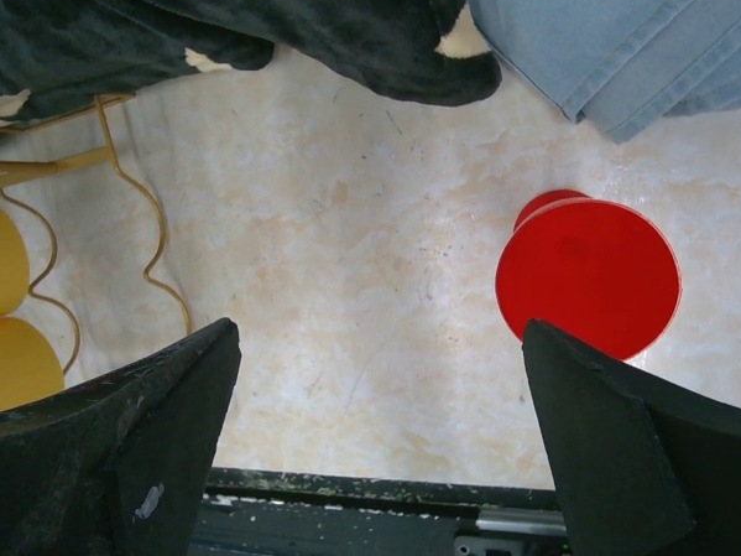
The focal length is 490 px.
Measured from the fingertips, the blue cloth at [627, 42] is 27.9 cm away.
